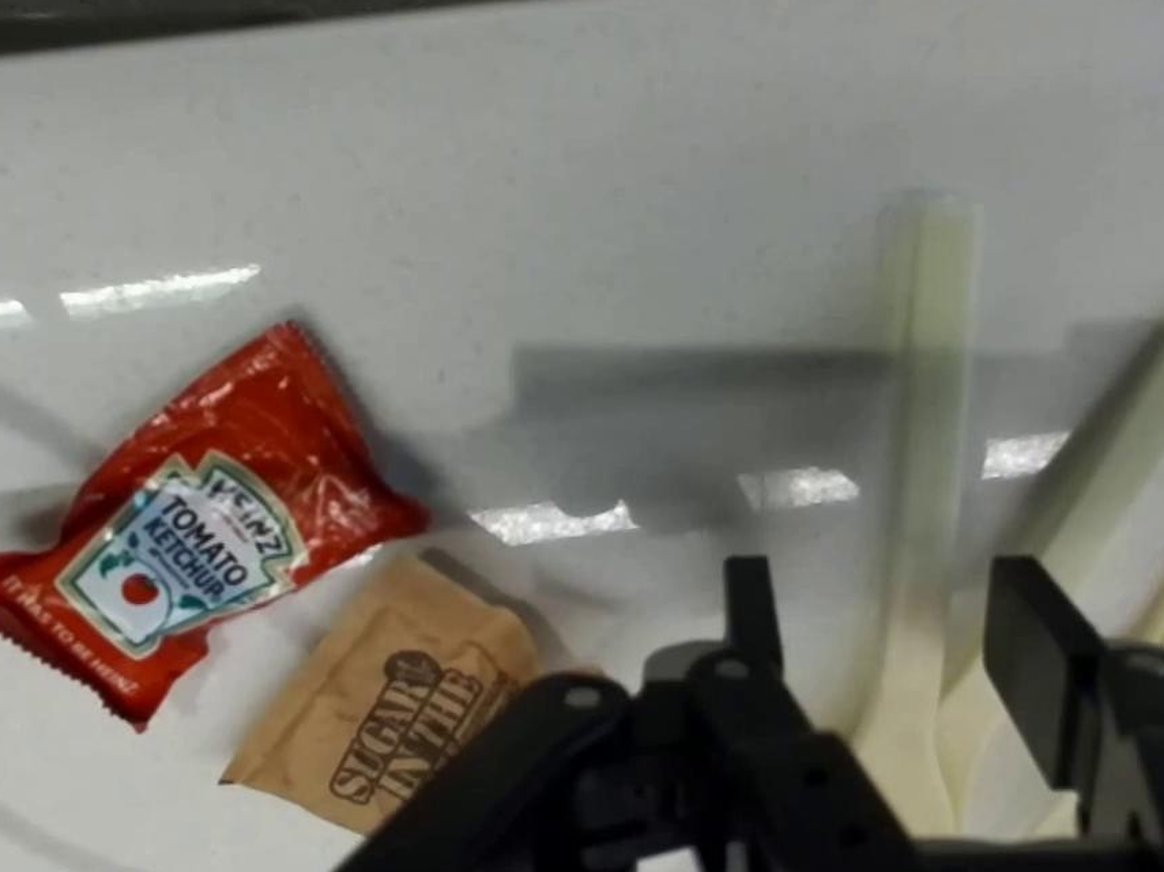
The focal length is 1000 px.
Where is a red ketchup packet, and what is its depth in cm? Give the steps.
Location: (238, 499)
Edge pixels: (31, 652), (354, 422)
Apparent span = √((354 - 31)² + (652 - 422)²) = 397 px
True span ≈ 6.0 cm
Distance from the camera = focal length · true span / apparent span = 1000 · 6.0 / 397 = 15.1 cm
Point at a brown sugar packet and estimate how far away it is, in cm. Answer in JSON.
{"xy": [419, 665], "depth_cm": 17.0}
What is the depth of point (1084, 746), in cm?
13.3
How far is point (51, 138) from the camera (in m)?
0.14
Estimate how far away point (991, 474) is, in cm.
17.5
